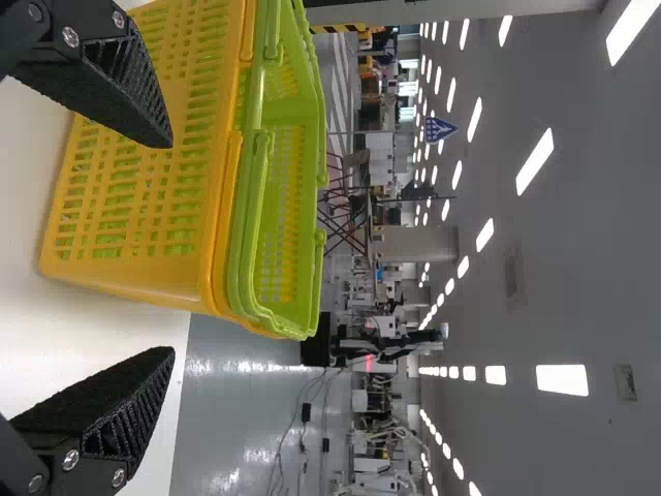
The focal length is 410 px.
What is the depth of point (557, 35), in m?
4.10
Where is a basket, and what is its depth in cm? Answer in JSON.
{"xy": [148, 224], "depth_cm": 32.5}
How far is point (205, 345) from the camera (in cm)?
223.1
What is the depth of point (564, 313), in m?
3.97
